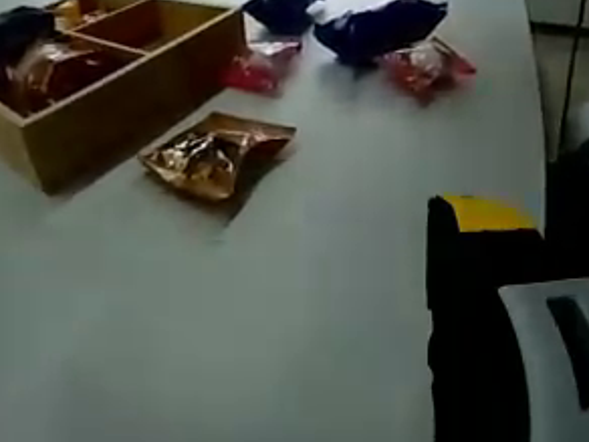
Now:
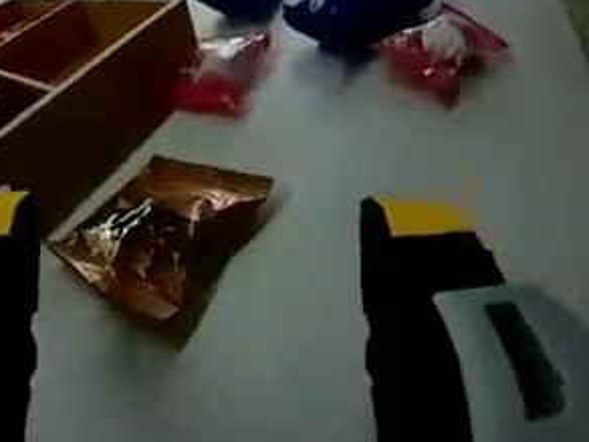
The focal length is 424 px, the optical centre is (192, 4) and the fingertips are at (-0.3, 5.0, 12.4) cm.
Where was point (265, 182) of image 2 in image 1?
[290, 130]
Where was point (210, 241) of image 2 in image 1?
[253, 161]
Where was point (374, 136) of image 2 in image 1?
[369, 118]
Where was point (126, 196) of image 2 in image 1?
[193, 132]
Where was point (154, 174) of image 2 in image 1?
[214, 121]
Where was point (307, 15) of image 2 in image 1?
[331, 32]
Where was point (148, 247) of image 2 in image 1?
[209, 161]
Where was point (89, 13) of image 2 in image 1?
[160, 9]
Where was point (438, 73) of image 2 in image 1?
[418, 81]
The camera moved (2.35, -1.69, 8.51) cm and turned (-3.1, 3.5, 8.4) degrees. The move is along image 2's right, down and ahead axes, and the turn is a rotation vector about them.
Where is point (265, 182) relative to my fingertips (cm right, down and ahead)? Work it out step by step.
Match in image 1: (290, 130)
Lens distortion: too large to triangulate
Depth ≈ 15.1 cm
Right of the camera ≈ 2.8 cm
Down from the camera ≈ 6.8 cm
Offset = (right, down, depth) − fingertips = (2.8, 6.8, 15.1) − (-0.3, 5.0, 12.4) = (3.1, 1.8, 2.7) cm
Between the fingers? no
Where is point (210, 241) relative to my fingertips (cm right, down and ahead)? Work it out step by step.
Match in image 1: (253, 161)
Lens distortion: too large to triangulate
Depth ≈ 13.3 cm
Right of the camera ≈ 0.7 cm
Down from the camera ≈ 8.3 cm
Offset = (right, down, depth) − fingertips = (0.7, 8.3, 13.3) − (-0.3, 5.0, 12.4) = (1.0, 3.3, 0.9) cm
Between the fingers? no
